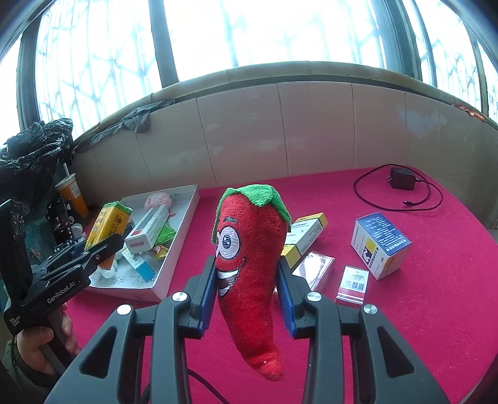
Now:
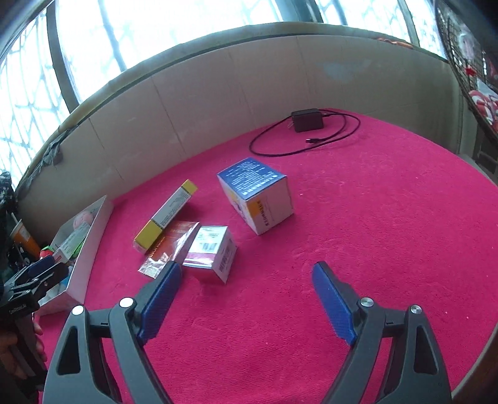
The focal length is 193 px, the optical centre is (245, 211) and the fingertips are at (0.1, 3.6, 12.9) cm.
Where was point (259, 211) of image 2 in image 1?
[388, 264]
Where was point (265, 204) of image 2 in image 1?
[394, 260]
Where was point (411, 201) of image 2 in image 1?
[465, 277]
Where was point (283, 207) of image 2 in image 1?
[398, 263]
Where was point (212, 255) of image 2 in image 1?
[361, 294]
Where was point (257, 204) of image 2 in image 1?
[391, 259]
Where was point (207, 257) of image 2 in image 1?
[357, 295]
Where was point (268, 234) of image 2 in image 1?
[383, 281]
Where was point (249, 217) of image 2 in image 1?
[380, 267]
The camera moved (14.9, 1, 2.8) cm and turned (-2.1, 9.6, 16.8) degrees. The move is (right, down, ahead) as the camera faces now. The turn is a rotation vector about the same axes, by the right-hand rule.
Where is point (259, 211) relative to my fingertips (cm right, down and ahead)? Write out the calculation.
Same point in image 1: (388, 264)
Lens distortion: too large to triangulate
Depth by eye: about 19.5 cm
Right of the camera = (x - centre x) * depth / focal length = (259 - 245) * 19.5 / 193 = 1.4 cm
Down from the camera = (y - centre y) * depth / focal length = (211 - 211) * 19.5 / 193 = 0.0 cm
Offset = (right, down, depth) - fingertips = (1.4, 0.0, 19.5) - (0.1, 3.6, 12.9) = (1.3, -3.6, 6.6) cm
Would closing now pinch that exact spot? no
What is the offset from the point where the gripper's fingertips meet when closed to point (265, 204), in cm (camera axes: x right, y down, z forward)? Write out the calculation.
Same point in image 1: (394, 260)
Lens distortion: too large to triangulate
Depth by eye: about 19.4 cm
Right of the camera = (x - centre x) * depth / focal length = (265 - 245) * 19.4 / 193 = 2.0 cm
Down from the camera = (y - centre y) * depth / focal length = (204 - 211) * 19.4 / 193 = -0.7 cm
Offset = (right, down, depth) - fingertips = (2.0, -0.7, 19.4) - (0.1, 3.6, 12.9) = (1.9, -4.3, 6.5) cm
Would closing now pinch that exact spot? no
